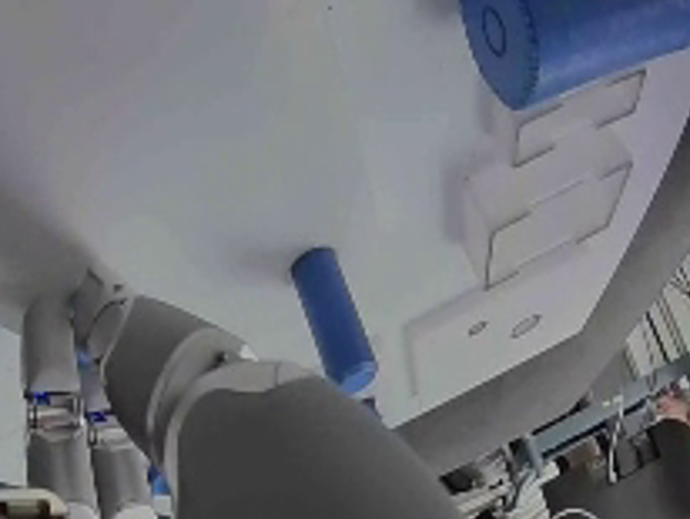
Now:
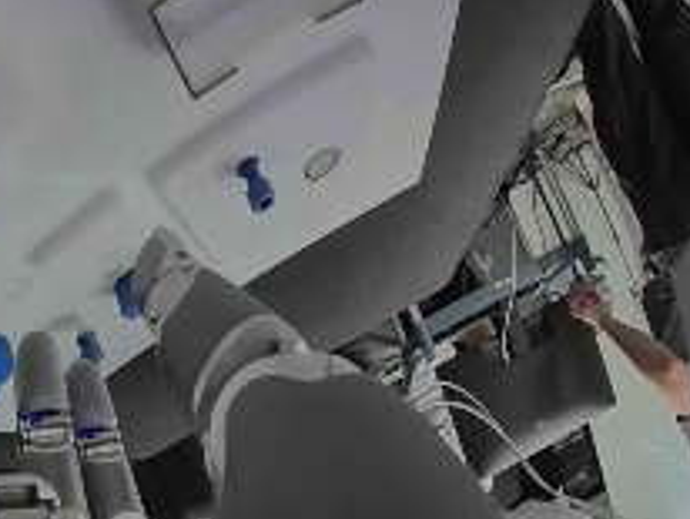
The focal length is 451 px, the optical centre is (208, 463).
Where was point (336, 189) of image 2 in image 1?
[526, 343]
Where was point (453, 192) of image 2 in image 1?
[597, 335]
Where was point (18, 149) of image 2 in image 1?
hidden
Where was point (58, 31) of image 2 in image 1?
[406, 221]
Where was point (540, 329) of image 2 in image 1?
[646, 449]
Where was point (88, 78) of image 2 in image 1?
[407, 256]
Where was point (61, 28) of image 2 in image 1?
[409, 219]
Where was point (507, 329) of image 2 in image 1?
[614, 449]
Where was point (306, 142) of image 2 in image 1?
[522, 311]
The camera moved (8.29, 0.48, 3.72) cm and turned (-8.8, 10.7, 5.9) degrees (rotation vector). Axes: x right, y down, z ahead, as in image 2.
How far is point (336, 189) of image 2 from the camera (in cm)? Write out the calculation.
Same point in image 1: (526, 343)
Lens distortion: too large to triangulate
Estimated depth ~ 26.2 cm
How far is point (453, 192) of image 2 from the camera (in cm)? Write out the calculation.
Same point in image 1: (597, 335)
Lens distortion: too large to triangulate
Estimated depth ~ 34.6 cm
